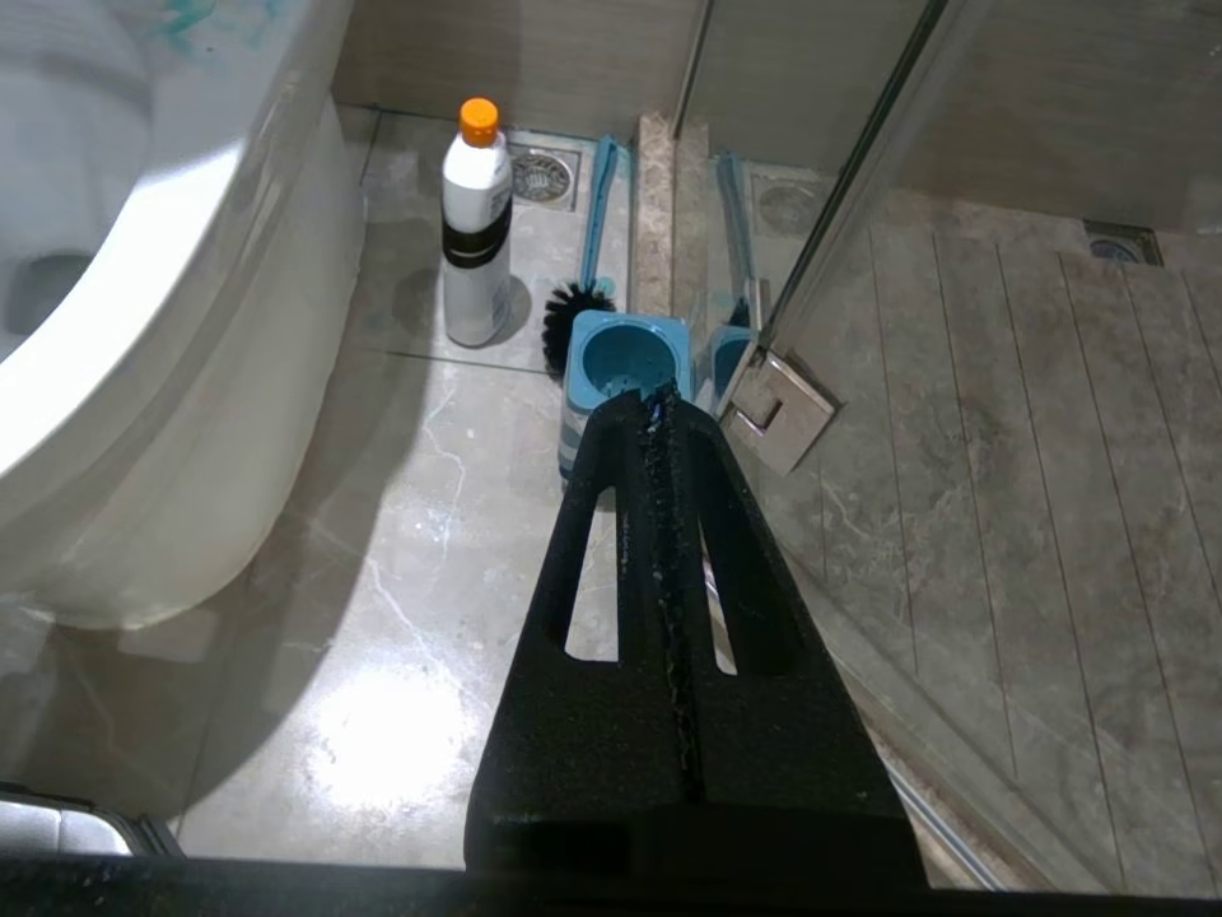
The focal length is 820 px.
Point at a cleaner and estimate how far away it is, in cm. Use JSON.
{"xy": [477, 217], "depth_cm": 72.4}
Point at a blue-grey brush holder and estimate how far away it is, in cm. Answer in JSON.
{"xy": [623, 364], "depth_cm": 73.1}
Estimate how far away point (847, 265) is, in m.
0.433
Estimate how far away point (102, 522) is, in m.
0.487
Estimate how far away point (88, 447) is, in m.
0.393
